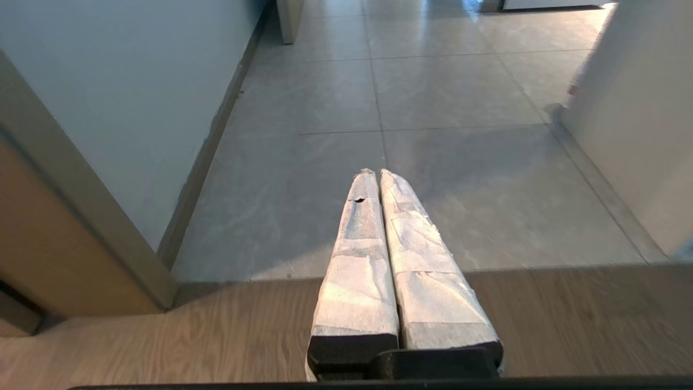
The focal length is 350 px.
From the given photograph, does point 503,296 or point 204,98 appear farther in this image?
point 204,98

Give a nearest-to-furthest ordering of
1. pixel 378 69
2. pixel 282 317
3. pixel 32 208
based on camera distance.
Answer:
pixel 32 208, pixel 282 317, pixel 378 69

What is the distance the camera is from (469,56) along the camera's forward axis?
1.715 m

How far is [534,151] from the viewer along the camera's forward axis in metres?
1.189

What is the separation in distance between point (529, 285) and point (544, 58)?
129.8cm

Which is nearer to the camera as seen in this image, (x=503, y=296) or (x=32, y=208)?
(x=32, y=208)

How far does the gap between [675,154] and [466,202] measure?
0.492 meters

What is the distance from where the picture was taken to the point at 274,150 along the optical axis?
4.082 ft

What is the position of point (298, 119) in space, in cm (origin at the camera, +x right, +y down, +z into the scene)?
(-19.0, -31.7, 137.9)

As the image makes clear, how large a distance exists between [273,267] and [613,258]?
2.808 ft

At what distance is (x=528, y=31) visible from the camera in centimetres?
189.6

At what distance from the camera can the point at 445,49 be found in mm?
1786

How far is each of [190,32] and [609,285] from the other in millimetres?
1343

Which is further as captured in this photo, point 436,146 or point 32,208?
point 436,146

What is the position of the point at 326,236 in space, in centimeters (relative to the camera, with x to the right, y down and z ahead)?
(-5.6, 9.7, 96.8)

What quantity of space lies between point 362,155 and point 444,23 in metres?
1.303

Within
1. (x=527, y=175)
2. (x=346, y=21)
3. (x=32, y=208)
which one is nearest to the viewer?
(x=32, y=208)

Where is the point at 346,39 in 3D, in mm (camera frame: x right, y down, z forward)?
(0, -875, 1912)

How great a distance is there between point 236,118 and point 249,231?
23.68 inches

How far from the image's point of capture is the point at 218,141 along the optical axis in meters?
1.277

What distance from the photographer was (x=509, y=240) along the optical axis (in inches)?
36.84

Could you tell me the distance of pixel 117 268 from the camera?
67.8 centimetres

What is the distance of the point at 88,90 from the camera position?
639 millimetres
